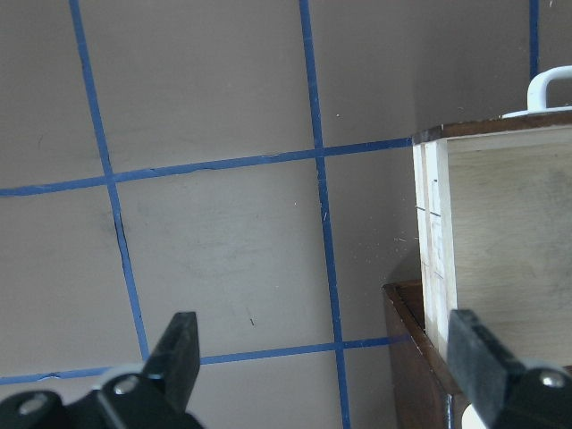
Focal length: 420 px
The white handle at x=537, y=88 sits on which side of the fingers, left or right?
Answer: For the white handle at x=537, y=88, it's right.
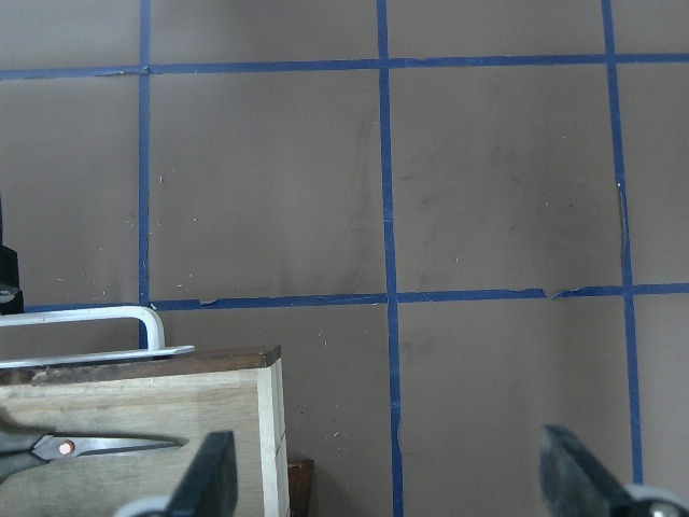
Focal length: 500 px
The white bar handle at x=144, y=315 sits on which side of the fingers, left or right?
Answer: For the white bar handle at x=144, y=315, it's left.
